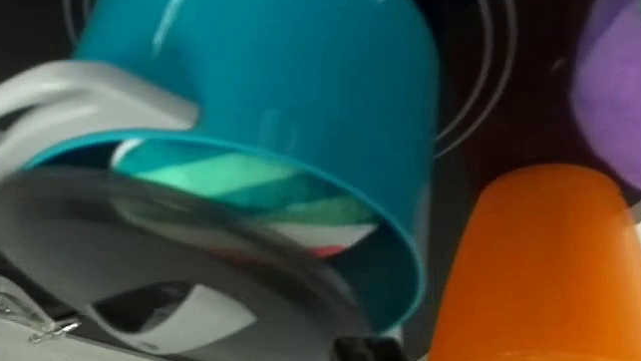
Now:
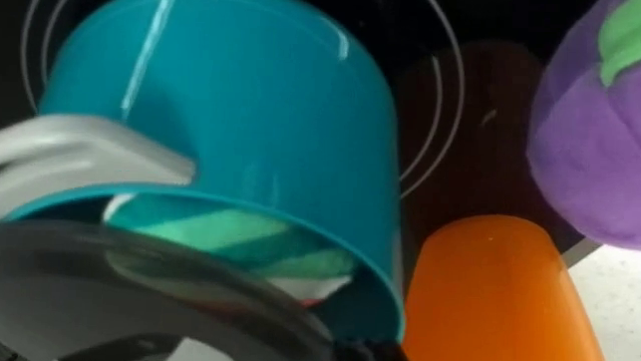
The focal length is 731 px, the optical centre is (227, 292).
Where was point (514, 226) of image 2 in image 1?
[579, 176]
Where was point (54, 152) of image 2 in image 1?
[61, 98]
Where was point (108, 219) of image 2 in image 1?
[115, 165]
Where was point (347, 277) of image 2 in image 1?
[369, 226]
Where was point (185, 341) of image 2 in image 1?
[198, 288]
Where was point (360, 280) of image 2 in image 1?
[382, 231]
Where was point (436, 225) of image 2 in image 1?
[495, 174]
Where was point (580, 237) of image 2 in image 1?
out of view
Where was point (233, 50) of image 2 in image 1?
out of view
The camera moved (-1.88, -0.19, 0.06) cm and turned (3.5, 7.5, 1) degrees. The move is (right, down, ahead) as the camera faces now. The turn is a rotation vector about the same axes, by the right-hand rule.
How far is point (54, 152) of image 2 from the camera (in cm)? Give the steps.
Match in image 1: (61, 98)
Lens distortion: small
With the camera's turn undone = (61, 98) rotated by (-3.5, -7.5, -1) degrees = (-43, 142)
Disparity in x = -43 - 54 = -97 px
Pixels from centre = -43 - 227 = -270 px
Depth = (focal length * move right - pixels from centre * move ahead) / disparity = (731 * (-1.88) - (-270) * 0.06) / (-97) = (-1374.28 - (-16.2)) / (-97) = -1358.08 / (-97) = 14.0 cm
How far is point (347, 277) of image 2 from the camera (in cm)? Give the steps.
Match in image 1: (369, 226)
Lens distortion: small
With the camera's turn undone = (369, 226) rotated by (-3.5, -7.5, -1) degrees = (271, 270)
Disparity in x = 271 - 347 = -76 px
Pixels from centre = 271 - 227 = 44 px
Depth = (focal length * move right - pixels from centre * move ahead) / disparity = (731 * (-1.88) - 44 * 0.06) / (-76) = (-1374.28 - 2.64) / (-76) = -1376.92 / (-76) = 18.1 cm
